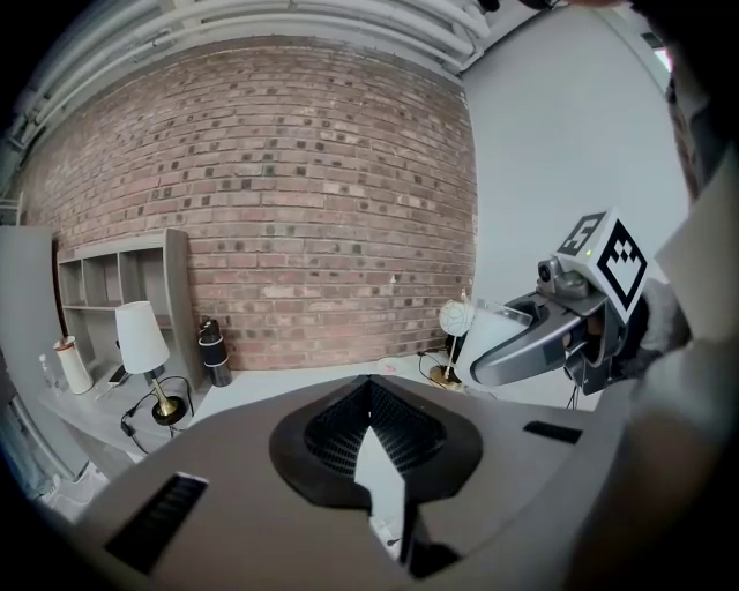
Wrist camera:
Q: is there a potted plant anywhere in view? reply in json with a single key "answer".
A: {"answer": "no"}
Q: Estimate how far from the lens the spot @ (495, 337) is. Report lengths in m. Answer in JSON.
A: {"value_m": 0.127}
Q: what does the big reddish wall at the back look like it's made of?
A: brick
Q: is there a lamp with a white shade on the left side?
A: yes, there is
